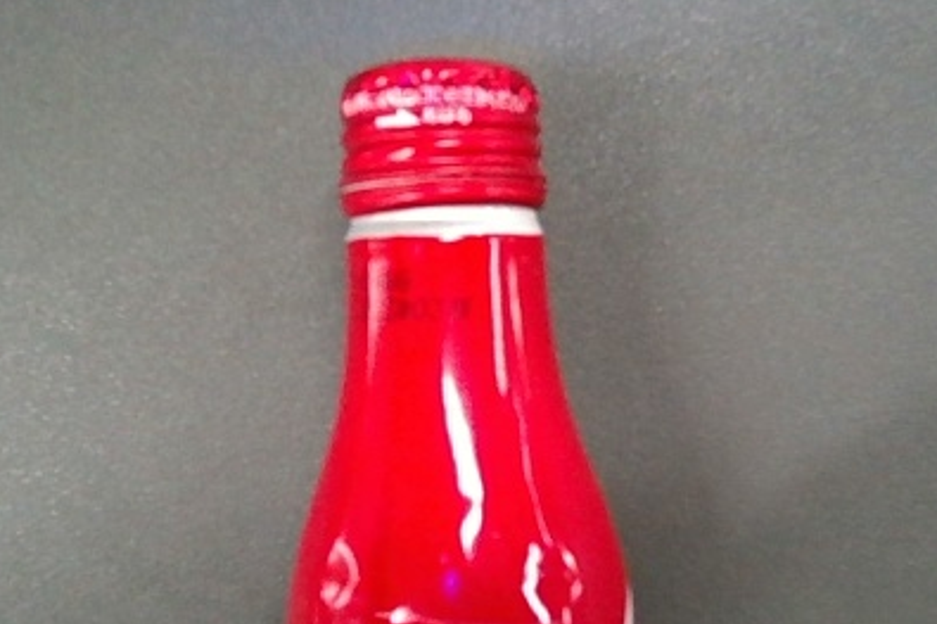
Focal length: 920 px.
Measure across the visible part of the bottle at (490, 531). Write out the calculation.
Actual size ≈ 4.2 cm
Edge pixels: (304, 531), (613, 531)
Size in the image = 613 - 304 = 309 px
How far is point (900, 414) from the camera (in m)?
0.156
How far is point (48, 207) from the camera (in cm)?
15.1
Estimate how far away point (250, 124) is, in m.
0.149
